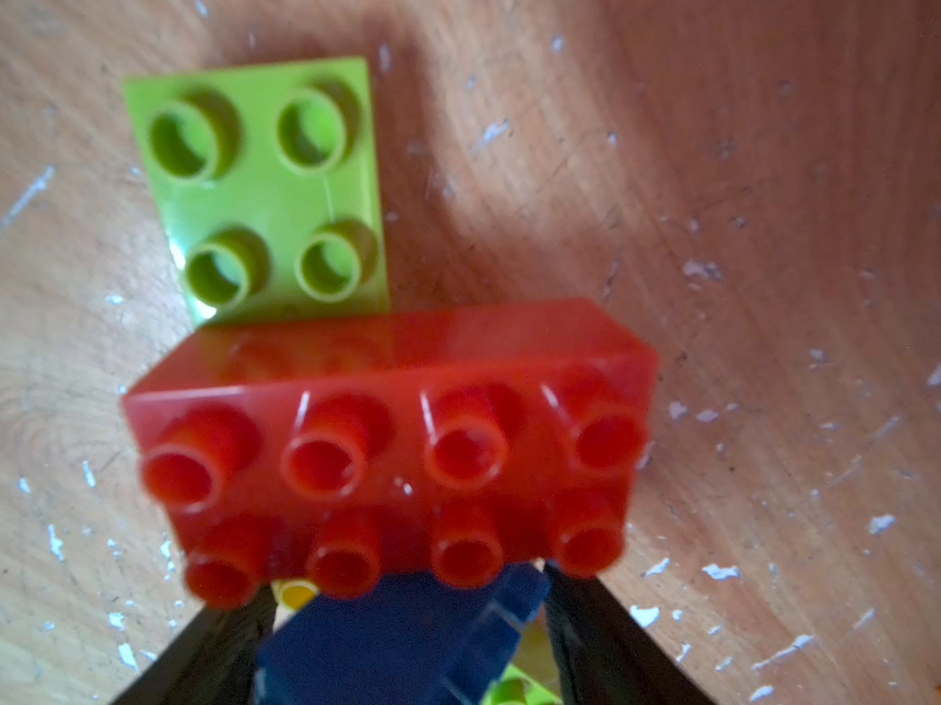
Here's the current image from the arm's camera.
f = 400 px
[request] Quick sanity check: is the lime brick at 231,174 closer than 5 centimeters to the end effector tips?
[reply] No.
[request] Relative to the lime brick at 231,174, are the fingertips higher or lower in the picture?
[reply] Lower.
